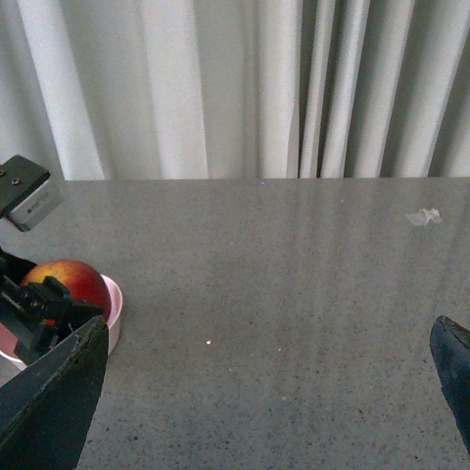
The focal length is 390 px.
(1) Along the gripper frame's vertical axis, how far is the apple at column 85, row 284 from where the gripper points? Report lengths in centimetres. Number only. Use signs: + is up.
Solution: -13.9
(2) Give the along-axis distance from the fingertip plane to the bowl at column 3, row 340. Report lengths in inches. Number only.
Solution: 7.1
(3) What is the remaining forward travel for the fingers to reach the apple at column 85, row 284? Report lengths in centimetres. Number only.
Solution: 20.5
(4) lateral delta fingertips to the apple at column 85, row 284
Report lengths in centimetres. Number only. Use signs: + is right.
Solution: -14.4
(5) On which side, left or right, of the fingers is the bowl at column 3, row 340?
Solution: left
